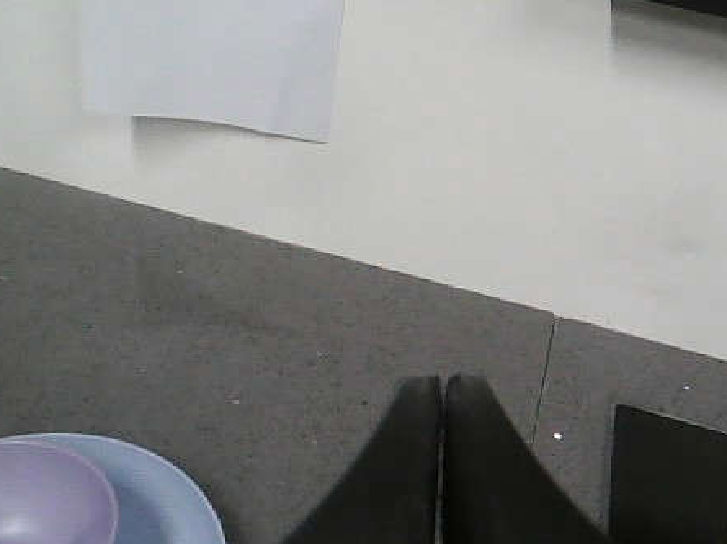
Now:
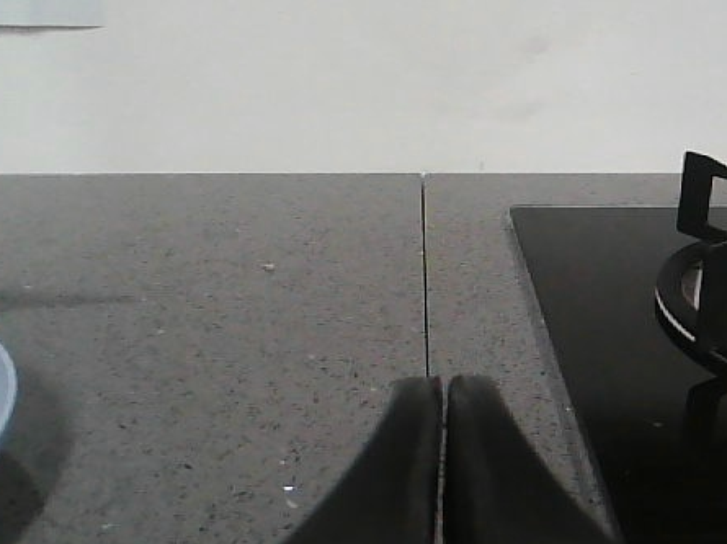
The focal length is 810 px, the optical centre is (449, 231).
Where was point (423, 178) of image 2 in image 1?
[556, 322]
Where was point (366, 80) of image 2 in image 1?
[527, 234]
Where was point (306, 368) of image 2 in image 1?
out of view
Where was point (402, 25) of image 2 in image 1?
[569, 201]
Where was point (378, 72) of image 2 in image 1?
[539, 230]
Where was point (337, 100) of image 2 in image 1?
[499, 242]
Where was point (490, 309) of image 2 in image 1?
hidden
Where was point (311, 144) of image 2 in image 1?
[469, 267]
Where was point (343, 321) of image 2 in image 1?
hidden
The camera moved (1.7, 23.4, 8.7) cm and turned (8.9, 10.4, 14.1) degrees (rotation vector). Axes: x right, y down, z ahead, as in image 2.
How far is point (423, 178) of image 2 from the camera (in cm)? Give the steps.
Same point in image 1: (556, 322)
Lens distortion: small
Corrected for the turn = (556, 322) rotated by (-8.9, -10.4, -14.1) degrees = (445, 439)
Shift in y = 439 - 178 = 261 px
Pixels from centre = 439 - 231 = 208 px
Depth = (focal length · move down - pixels from centre · move ahead) / shift = (810 · 23.4 - 208 · 8.7) / 261 = (18954 - 1809.6) / 261 = 17144.4 / 261 = 65.7 cm
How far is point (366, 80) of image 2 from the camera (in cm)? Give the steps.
Same point in image 1: (527, 234)
Lens distortion: small
Corrected for the turn = (527, 234) rotated by (-8.9, -10.4, -14.1) degrees = (395, 359)
Shift in y = 359 - 80 = 279 px
Pixels from centre = 359 - 231 = 128 px
Depth = (focal length · move down - pixels from centre · move ahead) / shift = (810 · 23.4 - 128 · 8.7) / 279 = (18954 - 1113.6) / 279 = 17840.4 / 279 = 63.9 cm
